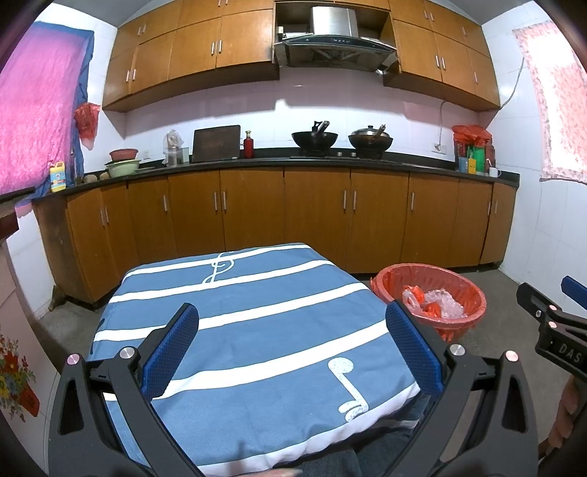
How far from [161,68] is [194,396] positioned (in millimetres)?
2005

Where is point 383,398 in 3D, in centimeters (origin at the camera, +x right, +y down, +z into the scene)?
(11.1, 19.5, 21.0)

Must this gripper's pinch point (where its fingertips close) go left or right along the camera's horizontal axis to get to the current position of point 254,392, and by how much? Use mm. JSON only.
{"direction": "left", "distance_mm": 46}

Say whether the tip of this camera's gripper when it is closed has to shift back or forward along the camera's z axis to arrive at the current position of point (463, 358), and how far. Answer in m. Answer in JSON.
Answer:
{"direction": "back", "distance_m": 0.076}

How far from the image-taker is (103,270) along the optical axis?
1068mm

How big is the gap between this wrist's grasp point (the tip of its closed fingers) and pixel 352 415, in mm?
191

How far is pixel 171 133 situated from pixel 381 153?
1.588 metres

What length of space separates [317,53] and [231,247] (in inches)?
59.57

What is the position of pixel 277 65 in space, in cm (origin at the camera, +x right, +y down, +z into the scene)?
(-11.7, -128.8, 132.8)

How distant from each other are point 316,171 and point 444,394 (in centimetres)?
125.9

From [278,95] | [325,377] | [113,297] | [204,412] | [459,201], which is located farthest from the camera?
[278,95]

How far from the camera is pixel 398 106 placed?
153.8 cm

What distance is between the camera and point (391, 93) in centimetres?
150.5

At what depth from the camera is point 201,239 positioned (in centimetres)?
138.3

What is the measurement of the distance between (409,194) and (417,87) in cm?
102.9

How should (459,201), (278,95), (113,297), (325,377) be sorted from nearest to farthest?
(325,377)
(113,297)
(459,201)
(278,95)

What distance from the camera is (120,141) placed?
1.637 metres

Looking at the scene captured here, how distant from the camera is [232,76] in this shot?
4.523 feet

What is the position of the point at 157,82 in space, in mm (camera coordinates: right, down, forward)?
(-1055, -1214, 1200)

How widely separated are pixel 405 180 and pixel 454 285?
898 mm

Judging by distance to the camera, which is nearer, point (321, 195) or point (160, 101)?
point (321, 195)

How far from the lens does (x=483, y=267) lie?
1.433m

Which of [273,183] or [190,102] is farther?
[190,102]

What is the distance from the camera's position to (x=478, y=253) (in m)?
1.326

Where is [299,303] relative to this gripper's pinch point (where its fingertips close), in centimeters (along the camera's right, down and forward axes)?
(1.2, 8.8, 28.4)

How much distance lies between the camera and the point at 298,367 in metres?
0.268

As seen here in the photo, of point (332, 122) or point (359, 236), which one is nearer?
point (359, 236)
